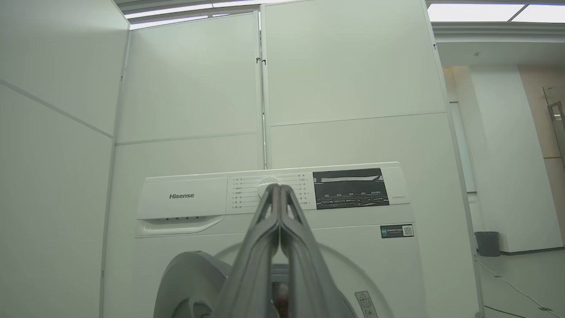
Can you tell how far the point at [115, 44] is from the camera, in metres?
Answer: 1.050 metres
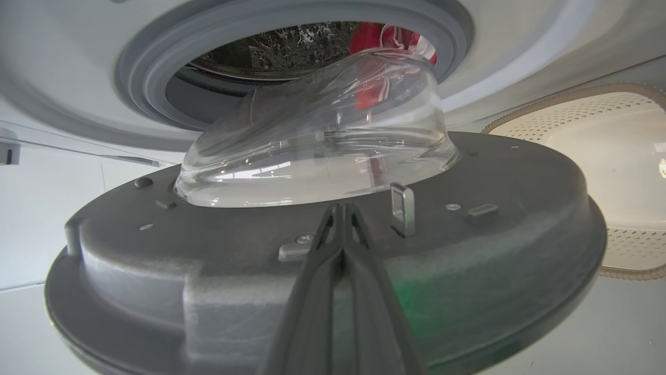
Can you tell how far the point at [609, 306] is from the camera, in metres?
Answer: 0.366 metres
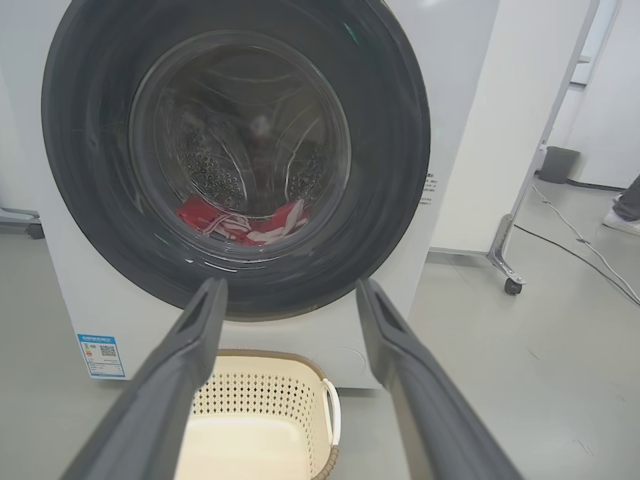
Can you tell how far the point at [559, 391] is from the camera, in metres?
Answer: 0.761 metres
